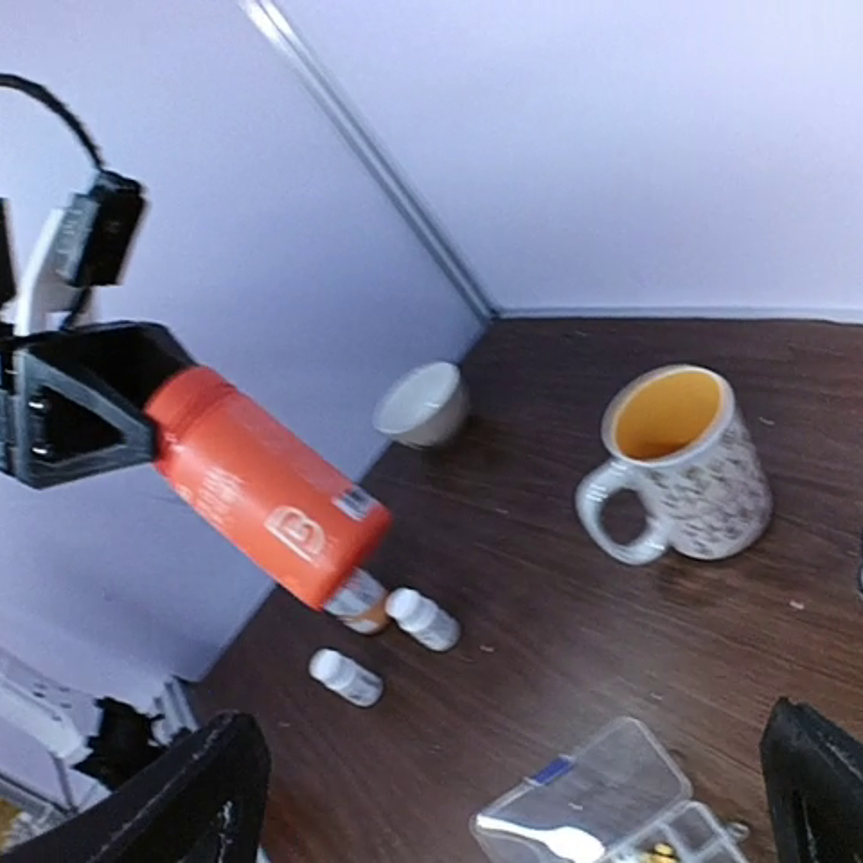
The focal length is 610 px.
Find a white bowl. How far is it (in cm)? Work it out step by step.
Location: (434, 409)
Edges: (394, 439), (459, 374)
Size in the image = √((459 - 394)² + (439 - 374)²) = 92 px
True size ≈ 10.6 cm
Distance = focal length · true size / size in the image = 610 · 10.6 / 92 = 70.3 cm
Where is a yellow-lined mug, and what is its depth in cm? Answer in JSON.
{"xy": [689, 495], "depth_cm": 37.7}
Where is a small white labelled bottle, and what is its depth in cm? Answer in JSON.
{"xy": [418, 615], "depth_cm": 48.7}
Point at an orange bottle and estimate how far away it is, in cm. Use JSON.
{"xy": [283, 504], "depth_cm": 22.0}
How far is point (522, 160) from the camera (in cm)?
66.6
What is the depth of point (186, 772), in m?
0.070
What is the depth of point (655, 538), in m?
0.437
